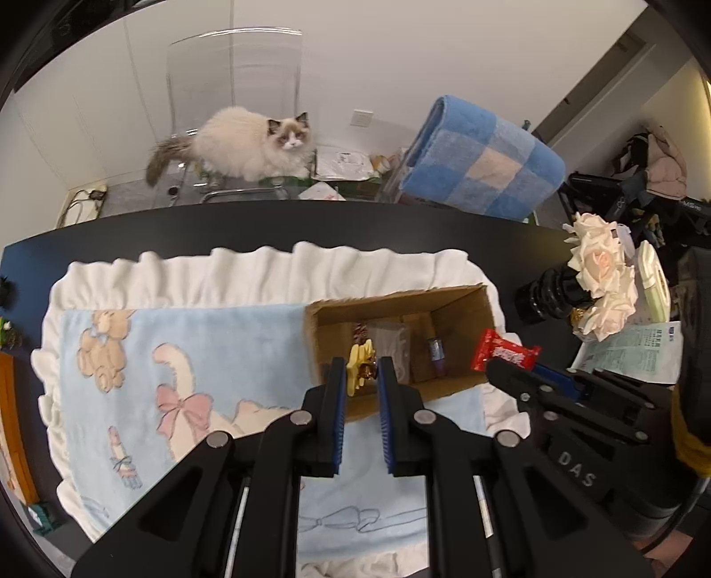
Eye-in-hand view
Query: Camera distance of the spot at pixel (246, 408)? I need it in inches.
Result: 12.2 in.
Query: I'd like the distance from the camera to the spot at pixel (405, 418). I need it in inches.
Result: 3.0 in.
Query: Is the camera more than 13 in away from the spot at pixel (197, 96)? Answer yes or no.
Result: Yes.
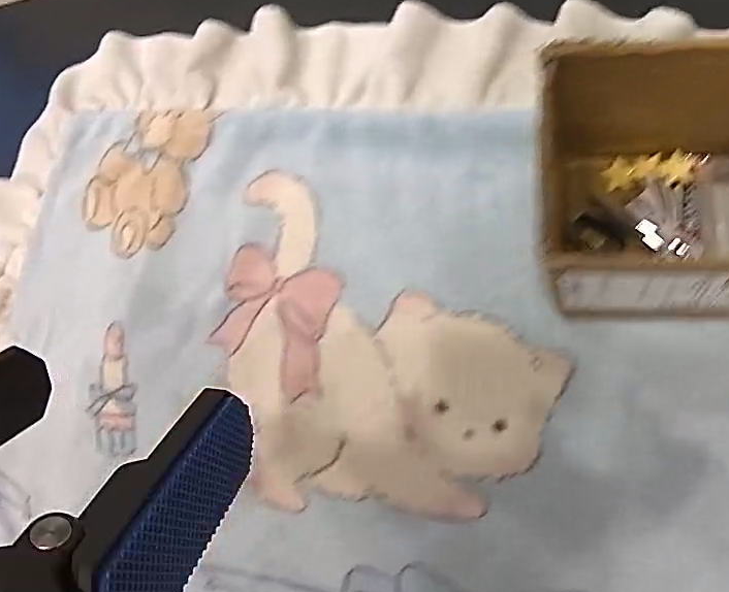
Query: Camera distance of the spot at pixel (493, 333)? I need it in inches.
Result: 14.7 in.
Query: I'd like the distance from the camera to the spot at pixel (151, 86). I need it in inches.
Result: 20.4 in.
Query: Is the camera more than 13 in away from the spot at pixel (38, 156)? Answer yes or no.
Result: Yes.
